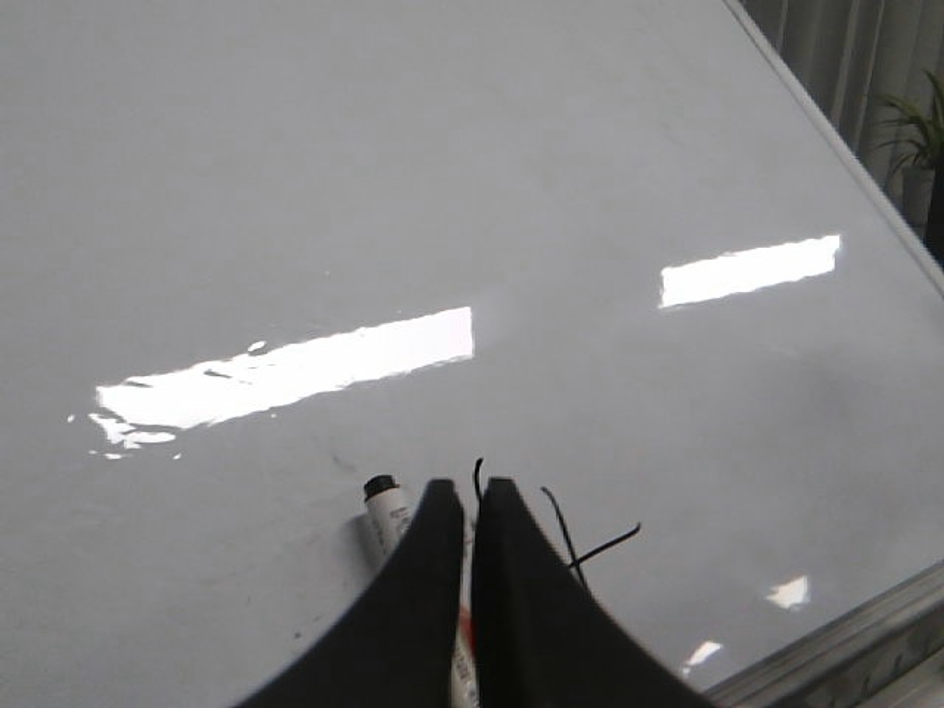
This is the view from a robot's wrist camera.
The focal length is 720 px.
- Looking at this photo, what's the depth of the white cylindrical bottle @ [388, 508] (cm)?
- 30.1 cm.
